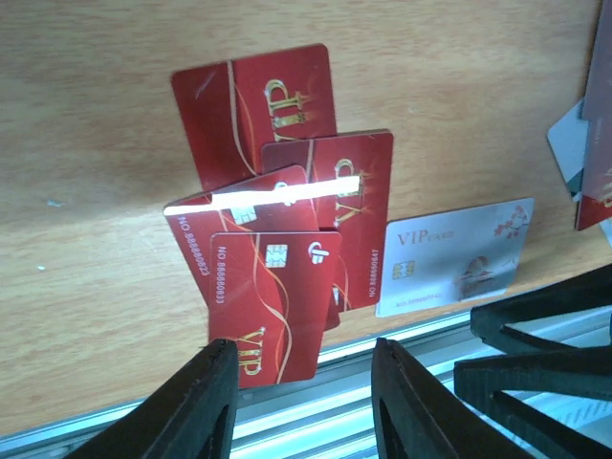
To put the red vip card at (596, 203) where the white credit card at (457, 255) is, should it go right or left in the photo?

Left

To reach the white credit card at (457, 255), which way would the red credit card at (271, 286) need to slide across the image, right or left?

Right

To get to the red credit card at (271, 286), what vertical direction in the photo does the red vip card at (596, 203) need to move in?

Down

